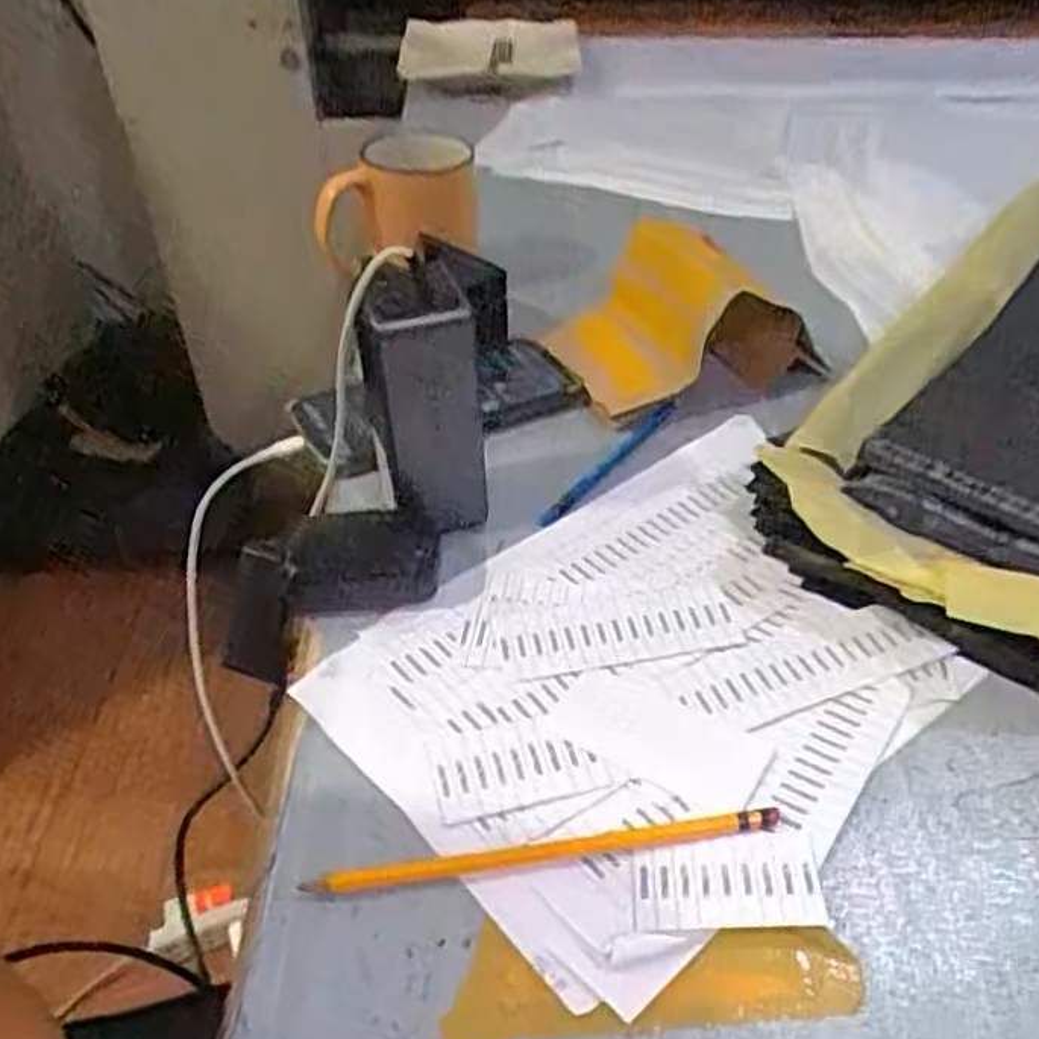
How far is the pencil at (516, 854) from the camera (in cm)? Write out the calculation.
Edge pixels: (304, 887), (782, 818)
Physical size parallel to the image plane ~ 18.9 cm
Size in the image = sqrt((782 - 304)**2 + (887 - 818)**2) = 483 px
Focal length ~ 980 px
Depth = focal length * physical size / size in the image = 980 * 18.9 / 483 = 38.3 cm
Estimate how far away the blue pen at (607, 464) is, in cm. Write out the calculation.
Edge pixels: (544, 527), (673, 399)
Physical size parallel to the image plane ~ 10.7 cm
Size in the image = sqrt((673 - 544)**2 + (527 - 399)**2) = 182 px
Depth = focal length * physical size / size in the image = 980 * 10.7 / 182 = 57.6 cm
